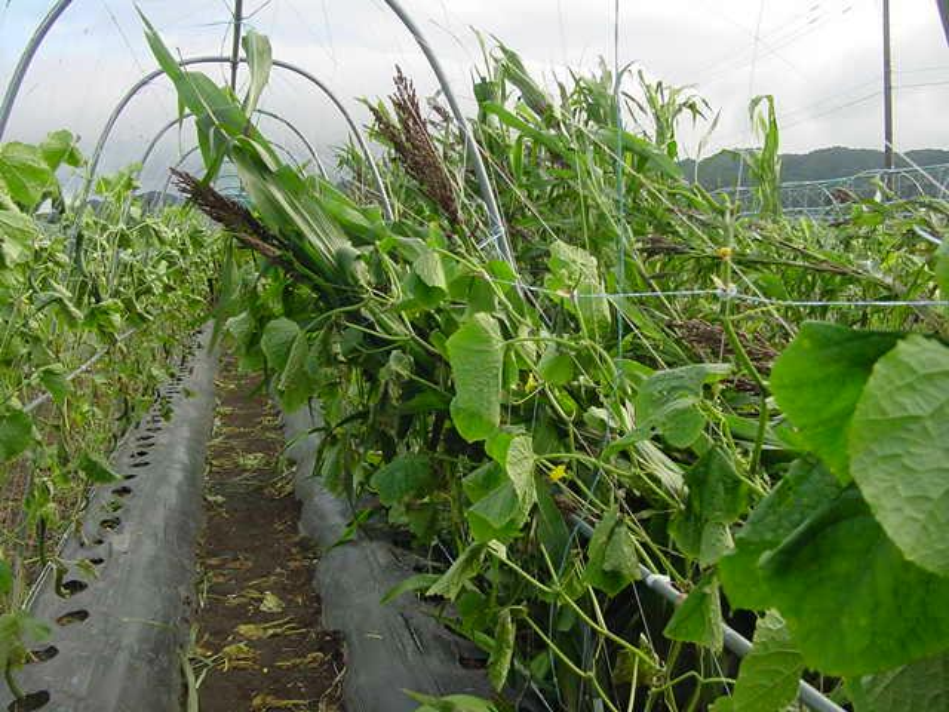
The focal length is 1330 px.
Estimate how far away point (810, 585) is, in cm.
132.2
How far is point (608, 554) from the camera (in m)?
2.11
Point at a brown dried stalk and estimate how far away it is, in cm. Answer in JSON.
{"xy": [417, 146], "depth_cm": 260.4}
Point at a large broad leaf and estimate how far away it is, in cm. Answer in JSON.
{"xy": [826, 384], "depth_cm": 132.5}
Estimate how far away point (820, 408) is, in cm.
132.9
